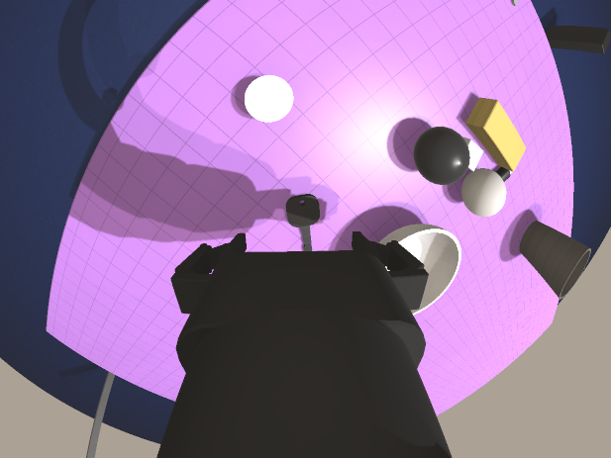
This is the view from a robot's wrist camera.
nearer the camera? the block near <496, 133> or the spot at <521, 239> The block near <496, 133>
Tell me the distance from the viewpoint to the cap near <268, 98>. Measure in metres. 0.127 m
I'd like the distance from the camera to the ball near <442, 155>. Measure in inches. 5.5 in
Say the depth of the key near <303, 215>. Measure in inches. 7.1 in
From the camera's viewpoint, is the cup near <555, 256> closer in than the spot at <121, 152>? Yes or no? No
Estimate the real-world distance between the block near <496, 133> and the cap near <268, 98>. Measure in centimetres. 17.9 cm
